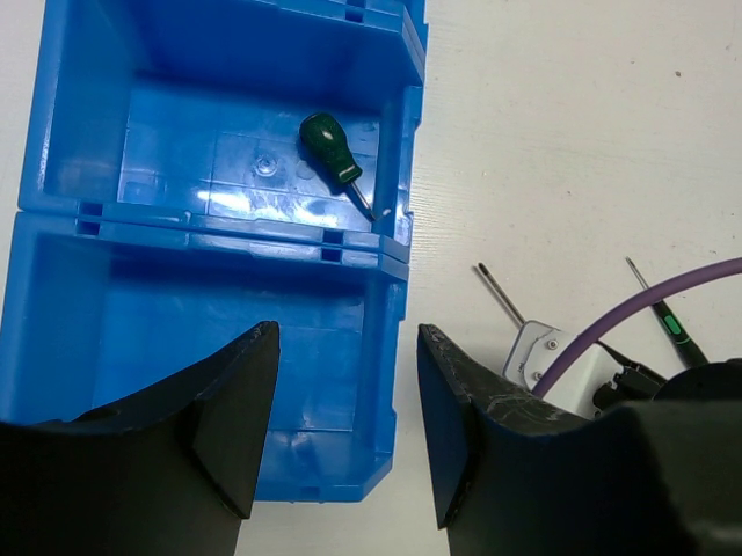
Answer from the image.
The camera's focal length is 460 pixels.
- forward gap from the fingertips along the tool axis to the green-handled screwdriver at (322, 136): 24 centimetres
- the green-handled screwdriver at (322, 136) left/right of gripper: left
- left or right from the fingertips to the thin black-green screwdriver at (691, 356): right
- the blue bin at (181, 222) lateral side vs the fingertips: left
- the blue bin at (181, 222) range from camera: 26 centimetres
